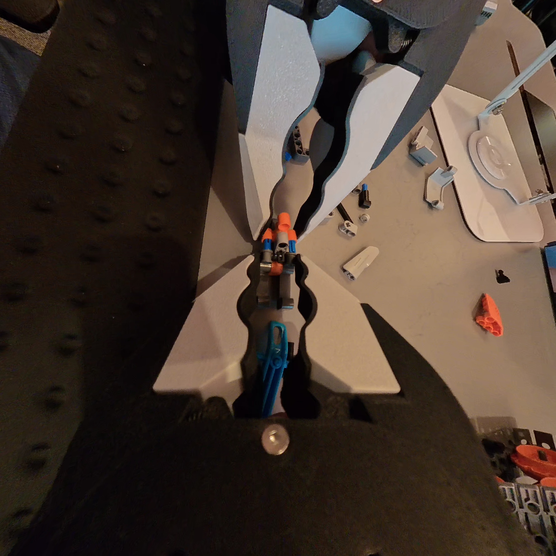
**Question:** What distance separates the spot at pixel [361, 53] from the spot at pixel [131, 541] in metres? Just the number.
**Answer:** 0.173

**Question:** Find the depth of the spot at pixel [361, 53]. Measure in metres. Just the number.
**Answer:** 0.108

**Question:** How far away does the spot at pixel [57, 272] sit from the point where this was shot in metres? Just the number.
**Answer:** 0.109

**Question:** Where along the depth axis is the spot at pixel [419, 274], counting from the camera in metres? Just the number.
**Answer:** 0.224

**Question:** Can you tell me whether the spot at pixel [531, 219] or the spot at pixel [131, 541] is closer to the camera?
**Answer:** spot at pixel [131, 541]

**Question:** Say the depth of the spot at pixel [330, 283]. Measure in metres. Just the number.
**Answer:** 0.105

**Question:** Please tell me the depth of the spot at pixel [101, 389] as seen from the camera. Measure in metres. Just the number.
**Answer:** 0.105

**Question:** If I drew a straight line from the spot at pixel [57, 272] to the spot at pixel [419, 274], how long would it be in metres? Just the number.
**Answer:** 0.265

